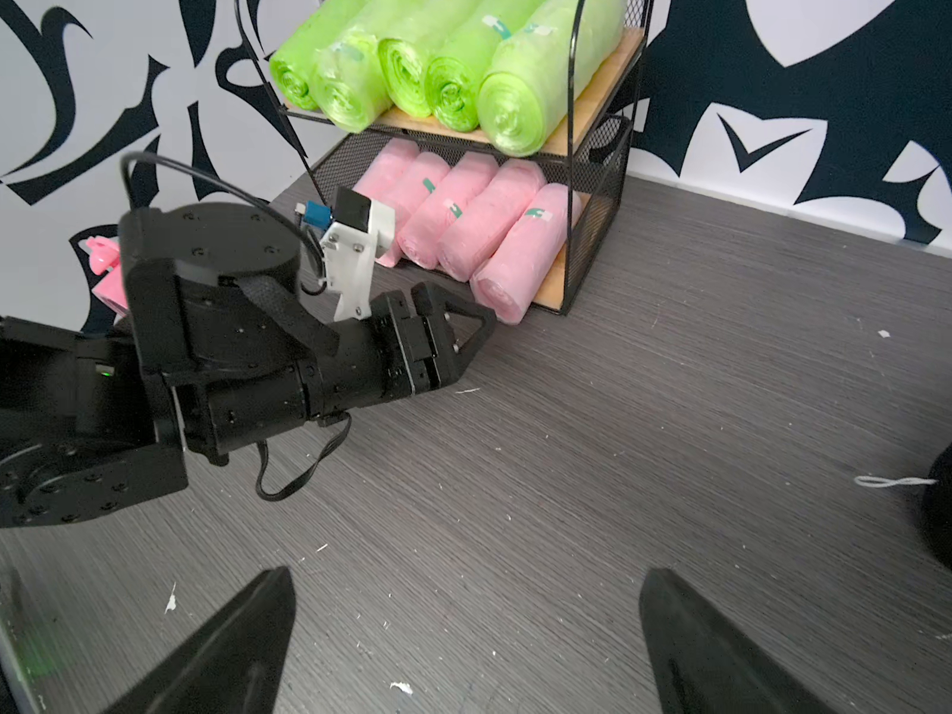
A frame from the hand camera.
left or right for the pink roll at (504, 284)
right

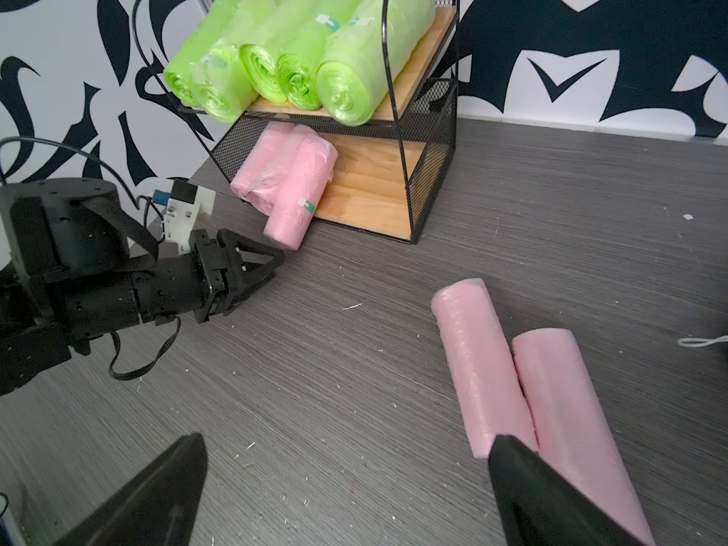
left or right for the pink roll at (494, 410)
right

